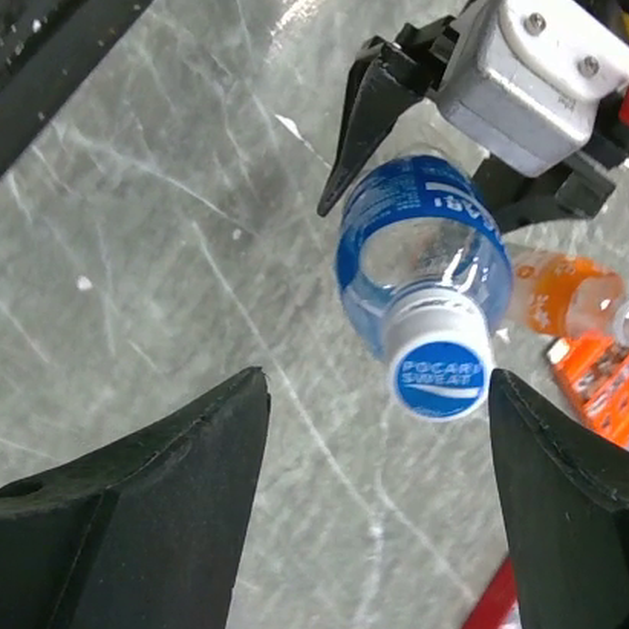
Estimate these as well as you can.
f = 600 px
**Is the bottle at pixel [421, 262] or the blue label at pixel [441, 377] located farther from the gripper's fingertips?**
the bottle

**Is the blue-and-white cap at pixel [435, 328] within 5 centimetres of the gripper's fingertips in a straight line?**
yes

